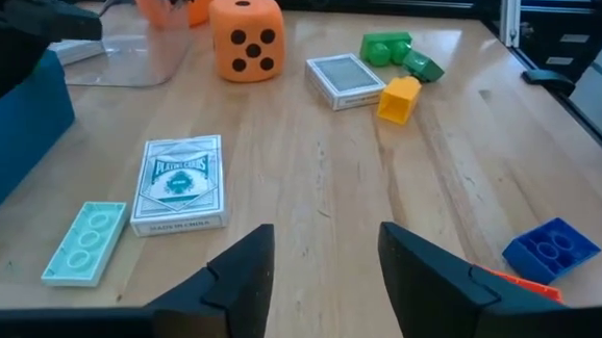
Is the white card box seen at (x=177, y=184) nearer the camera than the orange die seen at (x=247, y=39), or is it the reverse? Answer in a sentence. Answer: Comparing how far the white card box seen at (x=177, y=184) and the orange die seen at (x=247, y=39) are from the camera, the nearer is the white card box.
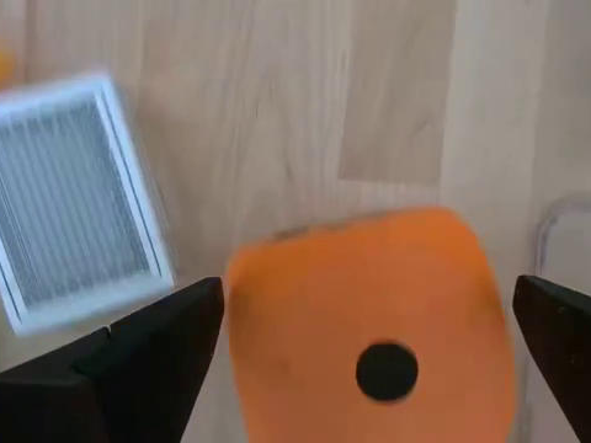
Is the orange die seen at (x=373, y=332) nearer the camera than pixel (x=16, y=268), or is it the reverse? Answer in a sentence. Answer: Comparing how far the orange die seen at (x=373, y=332) and pixel (x=16, y=268) are from the camera, the nearer is the orange die seen at (x=373, y=332).
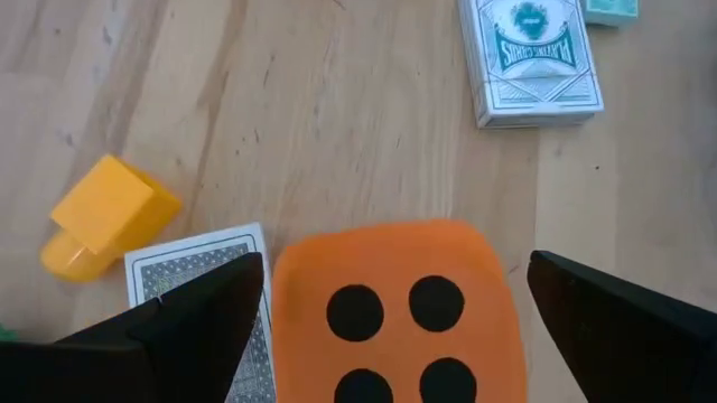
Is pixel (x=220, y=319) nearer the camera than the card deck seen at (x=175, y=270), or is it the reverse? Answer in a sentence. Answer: Comparing how far pixel (x=220, y=319) and the card deck seen at (x=175, y=270) are from the camera, the nearer is pixel (x=220, y=319).
